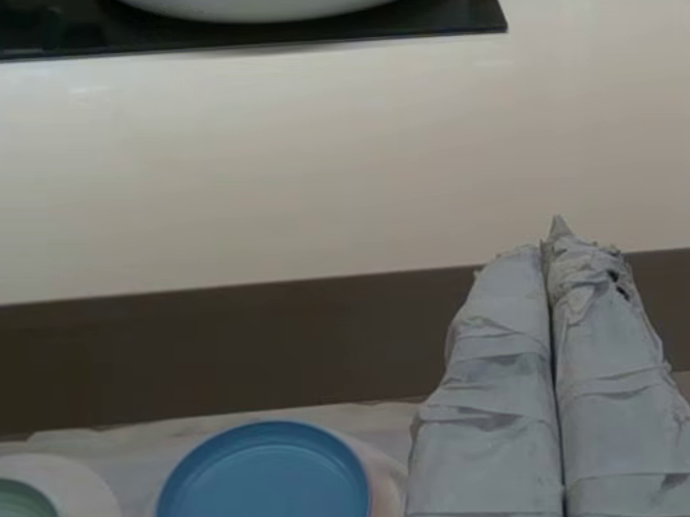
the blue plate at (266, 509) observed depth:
78.5 cm
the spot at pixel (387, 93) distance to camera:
55.2 cm
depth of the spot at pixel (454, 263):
40.8 cm
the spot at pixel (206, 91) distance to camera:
57.4 cm
